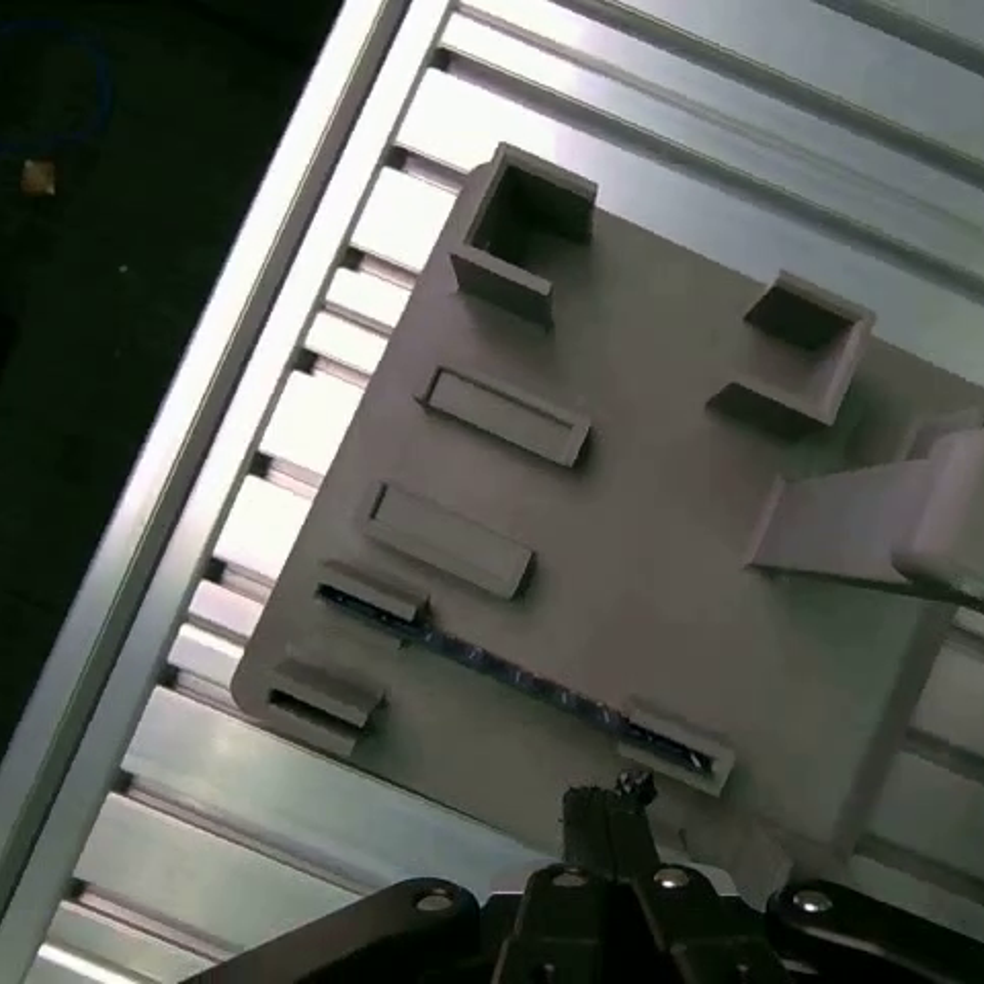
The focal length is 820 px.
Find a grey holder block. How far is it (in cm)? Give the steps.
Location: (808, 339)
Opposite edges: (764, 428), (823, 290)
Apparent span = √((823 - 764)² + (428 - 290)²) = 150 px
Actual span ≈ 4.7 cm
Distance from the camera = focal length · actual span / apparent span = 820 · 4.7 / 150 = 25.7 cm
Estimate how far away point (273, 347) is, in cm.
28.4
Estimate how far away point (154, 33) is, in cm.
110.0
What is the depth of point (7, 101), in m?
1.099
